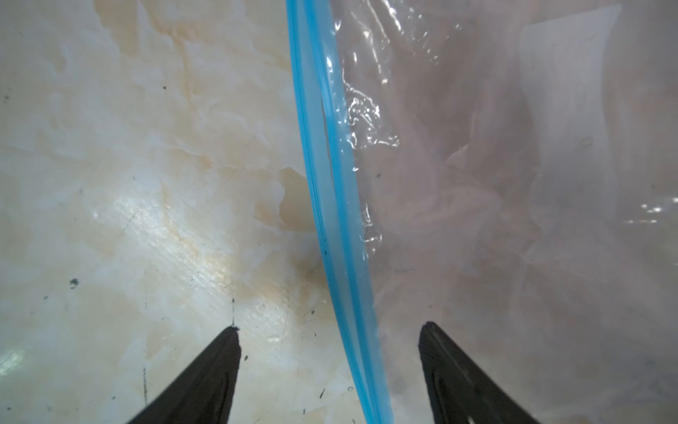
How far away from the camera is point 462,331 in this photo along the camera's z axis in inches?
6.03

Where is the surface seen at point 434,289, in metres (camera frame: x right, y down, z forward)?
(0.064, 0.051, 0.146)

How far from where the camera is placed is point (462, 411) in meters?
0.073

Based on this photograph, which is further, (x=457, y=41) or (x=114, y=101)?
(x=457, y=41)

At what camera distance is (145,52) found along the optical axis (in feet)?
0.347

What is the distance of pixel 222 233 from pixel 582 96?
22.7 centimetres

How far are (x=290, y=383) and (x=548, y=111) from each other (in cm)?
21.6

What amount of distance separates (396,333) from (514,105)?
14.6 cm

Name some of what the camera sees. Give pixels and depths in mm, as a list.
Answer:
- blue zipper (330, 205): 128 mm

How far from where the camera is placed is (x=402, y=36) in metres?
0.124

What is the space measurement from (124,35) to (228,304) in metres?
0.127

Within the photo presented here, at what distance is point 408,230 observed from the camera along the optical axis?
0.453 ft

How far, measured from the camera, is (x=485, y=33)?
0.132 meters

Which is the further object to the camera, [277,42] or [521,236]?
[521,236]

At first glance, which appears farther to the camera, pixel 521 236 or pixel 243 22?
pixel 521 236

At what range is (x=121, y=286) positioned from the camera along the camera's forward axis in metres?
0.116

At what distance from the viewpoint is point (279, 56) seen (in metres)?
0.116

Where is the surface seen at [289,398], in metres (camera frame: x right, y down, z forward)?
(-0.023, 0.108, 0.138)
